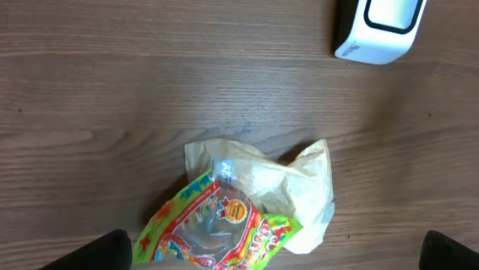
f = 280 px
how to center the jaws on the white rounded plastic barcode scanner? left or right, up or down, how much
[centimetres]
12.7 cm to the right / 6.9 cm up.
Looking down the gripper's axis, how far ahead of the tips is the white rounded plastic barcode scanner in centimetres?
29.3 cm.
